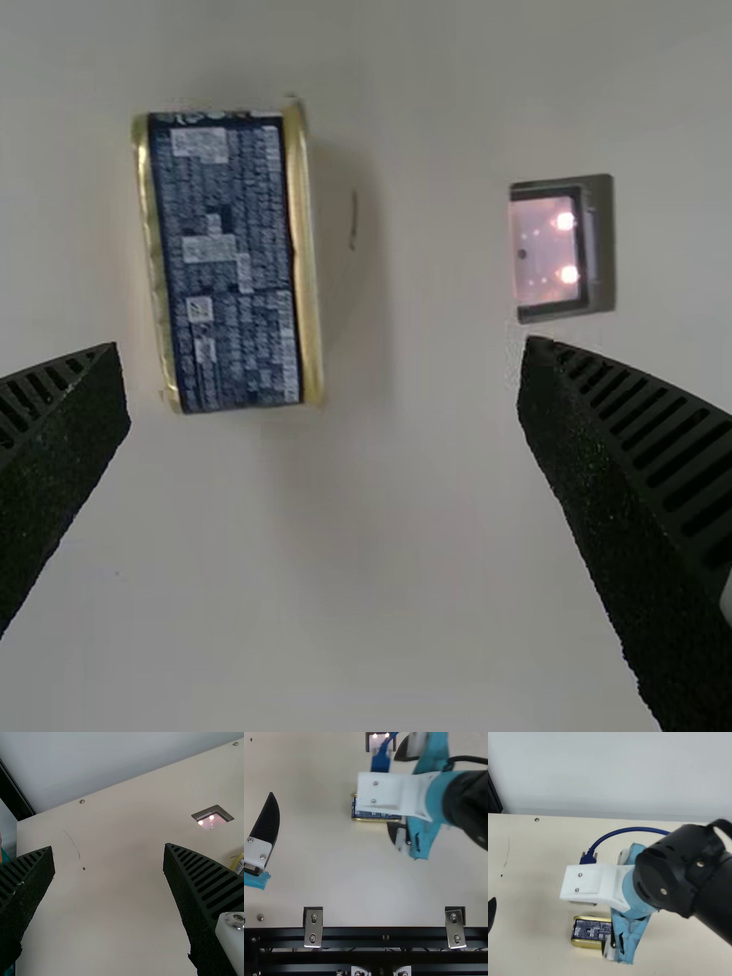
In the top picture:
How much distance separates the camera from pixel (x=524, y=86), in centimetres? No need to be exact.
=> 25 cm.
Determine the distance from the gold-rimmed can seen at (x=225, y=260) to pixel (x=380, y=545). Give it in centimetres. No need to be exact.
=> That's roughly 15 cm.
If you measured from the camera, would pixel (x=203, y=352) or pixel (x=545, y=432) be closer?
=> Should be pixel (x=545, y=432).
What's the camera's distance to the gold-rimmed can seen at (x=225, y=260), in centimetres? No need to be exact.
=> Close to 18 cm.
